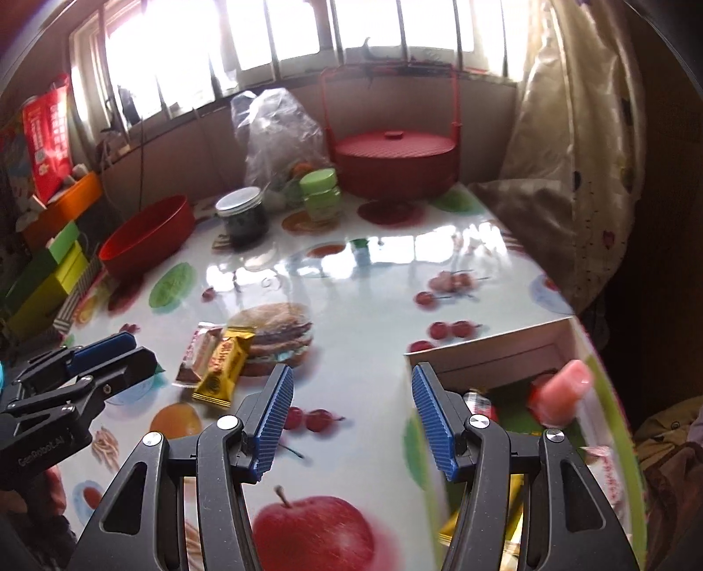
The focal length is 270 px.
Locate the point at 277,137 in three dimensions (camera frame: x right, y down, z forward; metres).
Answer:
(-0.116, -0.257, 0.365)

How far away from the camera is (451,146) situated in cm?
37.7

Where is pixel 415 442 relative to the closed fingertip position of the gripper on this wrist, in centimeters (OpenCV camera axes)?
(4.3, 6.0, 3.1)

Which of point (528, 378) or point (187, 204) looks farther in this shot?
point (187, 204)

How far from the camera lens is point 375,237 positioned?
0.328 meters

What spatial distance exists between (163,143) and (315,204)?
0.470 metres

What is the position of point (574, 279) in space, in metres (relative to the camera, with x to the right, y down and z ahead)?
(0.459, -0.040, 0.412)

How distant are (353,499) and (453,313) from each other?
6.80 inches

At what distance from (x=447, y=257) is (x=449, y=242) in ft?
0.103

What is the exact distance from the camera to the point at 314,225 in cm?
36.7

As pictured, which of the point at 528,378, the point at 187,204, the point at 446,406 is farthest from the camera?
the point at 187,204

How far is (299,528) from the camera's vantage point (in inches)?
4.96

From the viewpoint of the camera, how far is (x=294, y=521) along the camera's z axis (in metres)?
0.129

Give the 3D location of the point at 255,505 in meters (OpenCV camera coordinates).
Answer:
(-0.065, 0.142, 0.137)

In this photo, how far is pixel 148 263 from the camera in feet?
1.161

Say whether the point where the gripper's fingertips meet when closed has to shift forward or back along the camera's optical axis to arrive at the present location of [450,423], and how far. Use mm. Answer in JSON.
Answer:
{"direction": "back", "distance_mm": 55}

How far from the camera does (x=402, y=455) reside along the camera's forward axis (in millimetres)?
156

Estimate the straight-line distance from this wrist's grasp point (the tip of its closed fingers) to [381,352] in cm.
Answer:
9.0

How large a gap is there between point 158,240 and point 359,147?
361 millimetres

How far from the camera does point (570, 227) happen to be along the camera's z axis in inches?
16.13

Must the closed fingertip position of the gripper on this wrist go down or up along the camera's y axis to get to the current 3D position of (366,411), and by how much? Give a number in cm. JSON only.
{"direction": "down", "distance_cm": 4.4}

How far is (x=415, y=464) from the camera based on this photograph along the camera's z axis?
150 millimetres

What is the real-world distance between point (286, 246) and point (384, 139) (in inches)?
10.24

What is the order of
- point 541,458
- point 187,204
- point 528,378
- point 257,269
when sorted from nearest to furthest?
1. point 541,458
2. point 528,378
3. point 257,269
4. point 187,204

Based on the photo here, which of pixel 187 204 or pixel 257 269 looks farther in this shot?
pixel 187 204

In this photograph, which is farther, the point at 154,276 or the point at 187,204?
the point at 187,204

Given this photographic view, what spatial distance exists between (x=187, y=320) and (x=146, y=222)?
383 millimetres
